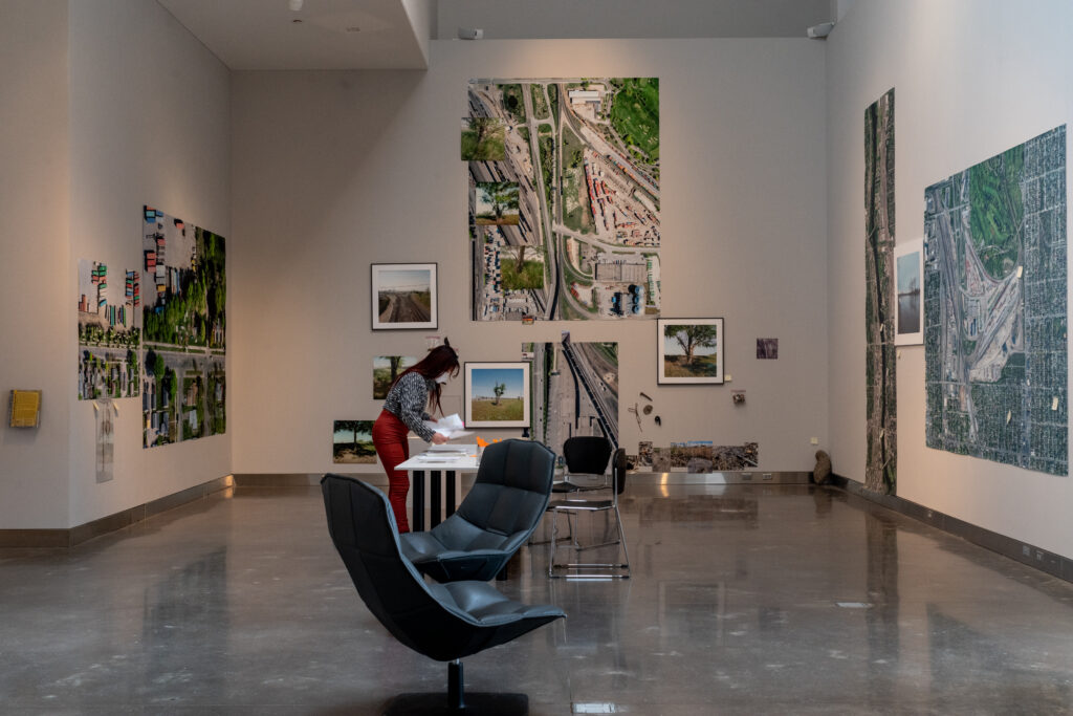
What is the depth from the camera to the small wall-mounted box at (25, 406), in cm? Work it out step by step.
Edge pixels: (25, 389), (25, 428)
Physical span parallel to the image plane ≈ 29.3 cm
Span in pixels = 428 - 389 = 39 px
Focal length ≈ 1040 px
Distance = focal length * physical span / span in pixels = 1040 * 29.3 / 39 = 781.3 cm
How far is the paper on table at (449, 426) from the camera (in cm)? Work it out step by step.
Edge pixels: (433, 430), (463, 422)
Physical span parallel to the image plane ≈ 21.5 cm
Span in pixels = sqrt((463 - 433)^2 + (430 - 422)^2) = 31 px
Distance = focal length * physical span / span in pixels = 1040 * 21.5 / 31 = 721.3 cm
